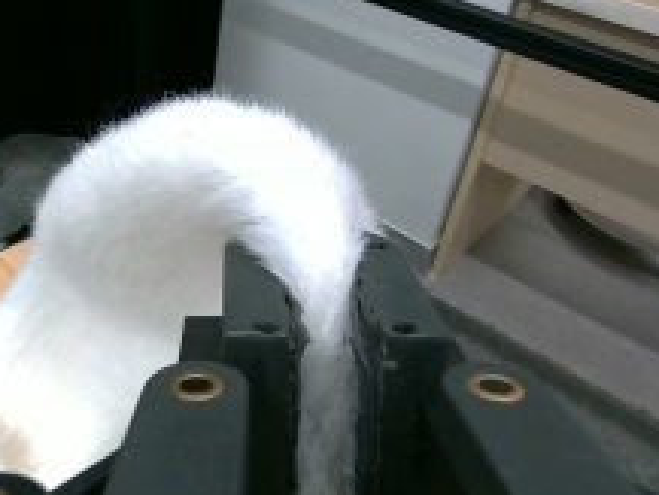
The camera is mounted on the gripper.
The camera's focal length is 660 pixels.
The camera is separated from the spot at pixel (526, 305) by 64 in.
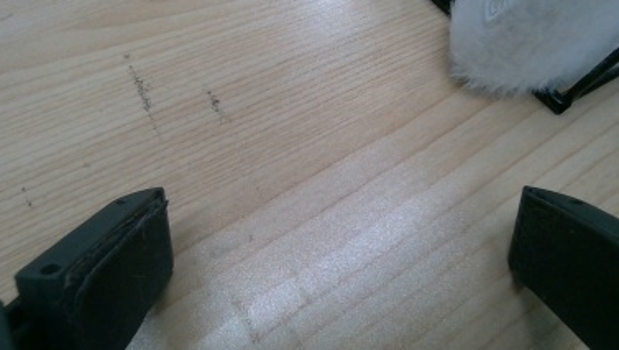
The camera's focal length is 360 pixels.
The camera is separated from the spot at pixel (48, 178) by 4 in.
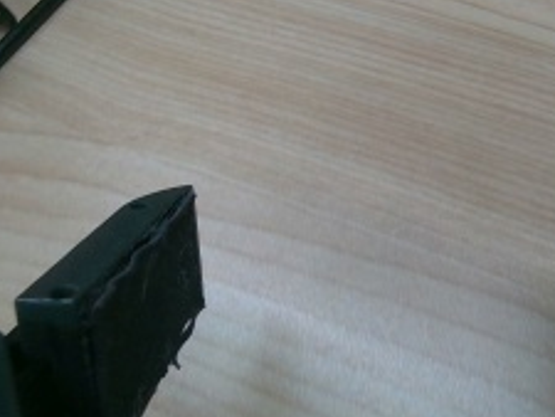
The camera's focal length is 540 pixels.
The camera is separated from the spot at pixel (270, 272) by 5 in.
